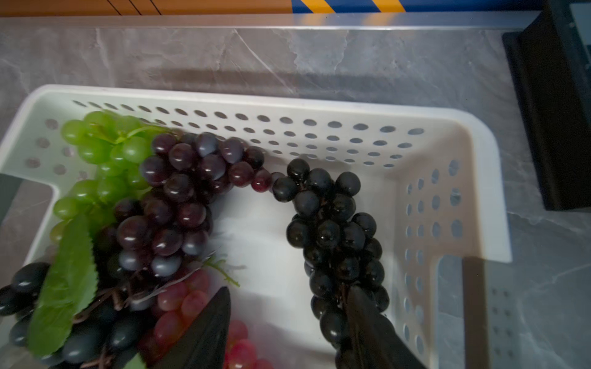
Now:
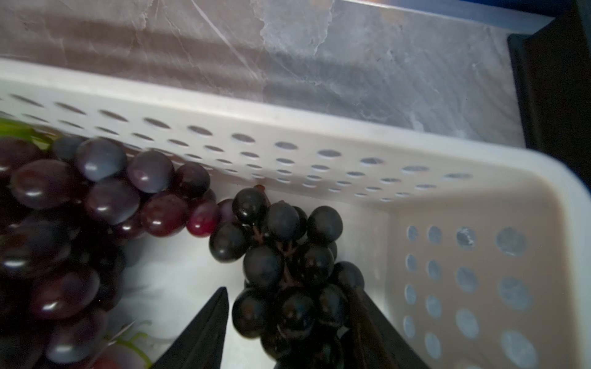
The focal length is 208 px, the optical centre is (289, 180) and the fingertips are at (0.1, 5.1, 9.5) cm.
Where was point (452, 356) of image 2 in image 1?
[429, 257]
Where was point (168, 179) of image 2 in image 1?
[241, 155]
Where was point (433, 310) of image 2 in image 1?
[420, 233]
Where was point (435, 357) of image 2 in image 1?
[421, 264]
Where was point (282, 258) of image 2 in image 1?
[319, 200]
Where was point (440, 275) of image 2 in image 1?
[423, 208]
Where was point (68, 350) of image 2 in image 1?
[192, 246]
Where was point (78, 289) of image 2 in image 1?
[198, 212]
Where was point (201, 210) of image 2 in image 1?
[260, 174]
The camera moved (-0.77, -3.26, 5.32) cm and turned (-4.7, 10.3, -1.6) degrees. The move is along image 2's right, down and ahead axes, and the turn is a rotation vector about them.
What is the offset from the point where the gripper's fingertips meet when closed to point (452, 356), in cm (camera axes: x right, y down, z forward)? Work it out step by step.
Same point in image 1: (429, 257)
Lens distortion: small
Without the rotation = (429, 257) rotated by (4.7, -10.3, 1.6) degrees = (376, 235)
Disparity in y = 235 - 356 = -121 px
Pixels from centre = 235 - 180 = 55 px
Depth = (focal length * move down - pixels from centre * move ahead) / disparity = (208 * (-3.26) - 55 * 5.32) / (-121) = (-678.08 - 292.6) / (-121) = -970.68 / (-121) = 8.0 cm
Right of the camera ~ 6.3 cm
Down from the camera ~ 6.4 cm
From the fingertips = (right, down, depth) - fingertips = (6.3, 6.4, 8.0) - (0.1, 5.1, 9.5) = (6.2, 1.3, -1.5) cm
Between the fingers? no
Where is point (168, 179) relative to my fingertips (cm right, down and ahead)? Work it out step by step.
Same point in image 1: (241, 155)
Lens distortion: small
Without the rotation = (241, 155) rotated by (4.7, -10.3, 1.6) degrees = (199, 133)
Disparity in y = 133 - 179 = -46 px
Pixels from centre = 133 - 180 = -47 px
Depth = (focal length * move down - pixels from centre * move ahead) / disparity = (208 * (-3.26) - (-47) * 5.32) / (-46) = (-678.08 - (-250.04)) / (-46) = -428.04 / (-46) = 9.3 cm
Right of the camera = (x - centre x) * depth / focal length = (168 - 289) * 9.3 / 208 = -5.4 cm
Down from the camera = (y - centre y) * depth / focal length = (179 - 180) * 9.3 / 208 = 0.0 cm
From the fingertips = (right, down, depth) - fingertips = (-5.4, 0.0, 9.3) - (0.1, 5.1, 9.5) = (-5.5, -5.1, -0.2) cm
Between the fingers? no
